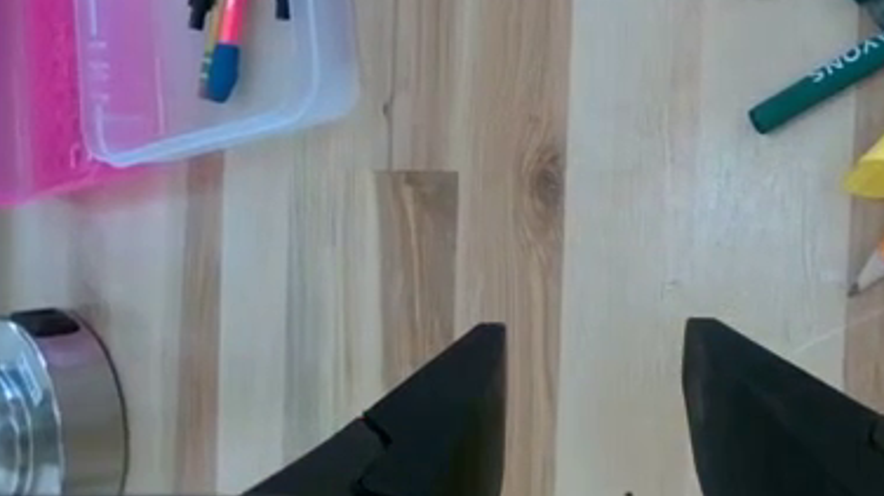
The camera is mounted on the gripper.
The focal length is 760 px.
On which side of the black pen near x=198, y=3 does the gripper appear in the picture, right or left?

Right.

If the gripper moves 20 inches forward, will its fingertips undershoot the black pen near x=198, y=3?

No.

